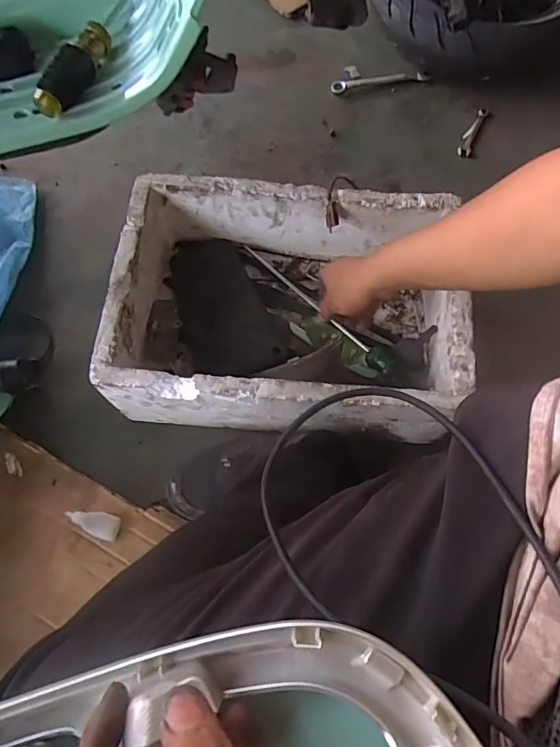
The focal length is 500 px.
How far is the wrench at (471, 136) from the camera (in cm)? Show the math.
Edge pixels: (483, 108), (461, 158)
Actual span across the view ≈ 10.1 cm
Span in the image = sqrt((483 - 461)^2 + (158 - 108)^2) = 55 px
Depth = focal length * actual span / span in the image = 500 * 10.1 / 55 = 91.8 cm
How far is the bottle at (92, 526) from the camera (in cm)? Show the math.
Edge pixels: (65, 513), (118, 532)
Actual span across the view ≈ 7.5 cm
Span in the image = sqrt((118 - 65)^2 + (532 - 513)^2) = 56 px
Depth = focal length * actual span / span in the image = 500 * 7.5 / 56 = 67.0 cm
